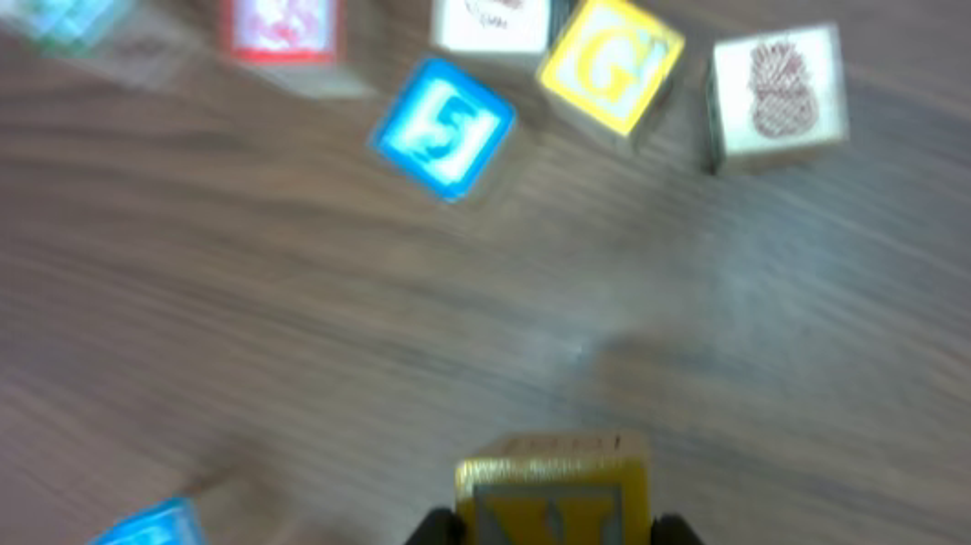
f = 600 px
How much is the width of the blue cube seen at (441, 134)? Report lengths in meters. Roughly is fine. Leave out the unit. 0.03
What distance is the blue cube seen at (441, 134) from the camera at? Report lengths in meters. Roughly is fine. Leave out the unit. 0.16
